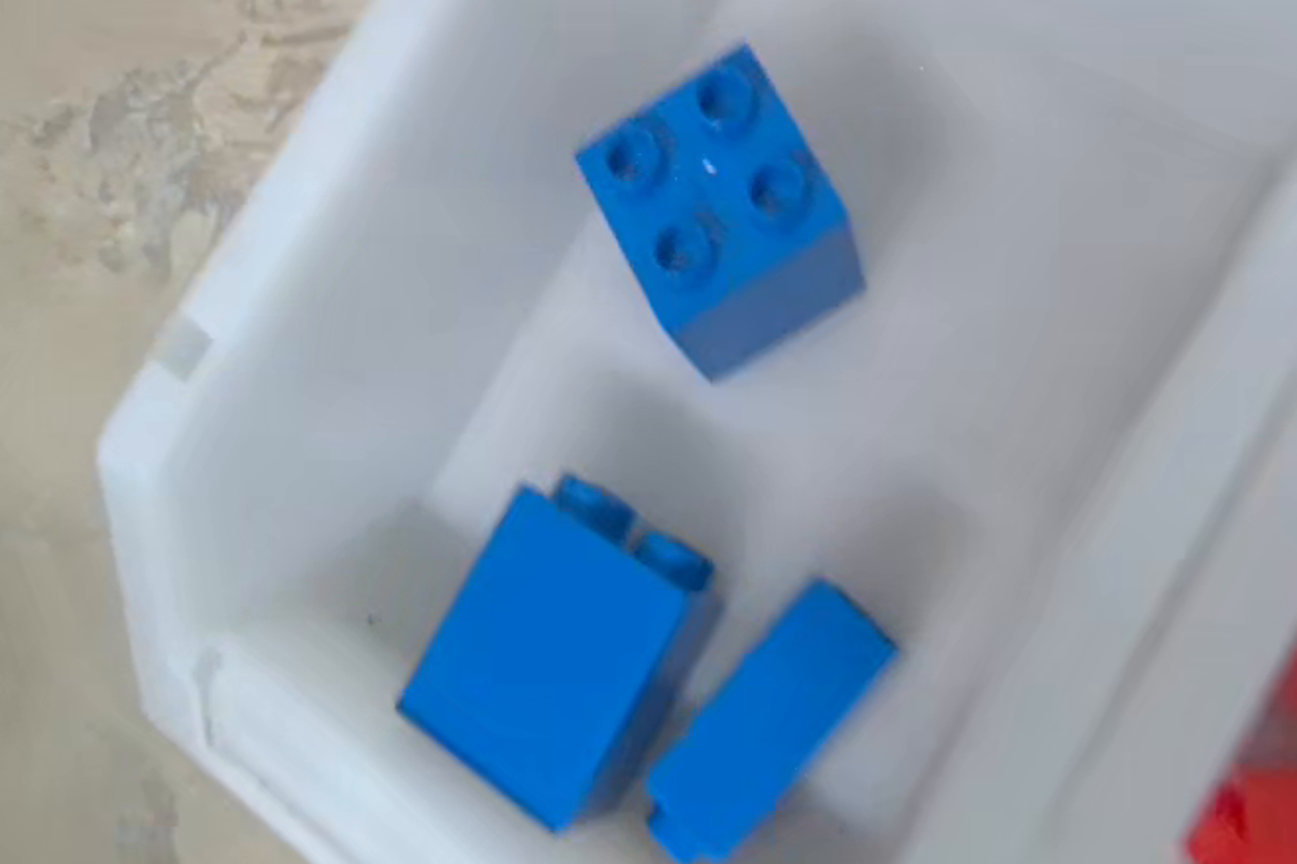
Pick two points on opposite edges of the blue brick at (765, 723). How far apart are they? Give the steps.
Real span ≈ 4.3 cm
Edges: (666, 848), (859, 607)
Span in the image = √((859 - 666)² + (848 - 607)²) = 309 px
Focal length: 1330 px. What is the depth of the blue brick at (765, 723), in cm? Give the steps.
Distance from the camera = focal length · real span / span in the image = 1330 · 4.3 / 309 = 18.5 cm
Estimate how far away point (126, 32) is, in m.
0.290
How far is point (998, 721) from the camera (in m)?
0.141
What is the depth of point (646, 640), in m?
0.197
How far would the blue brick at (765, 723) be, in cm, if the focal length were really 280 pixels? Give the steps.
Distance from the camera = focal length · real span / span in the image = 280 · 4.3 / 309 = 3.9 cm
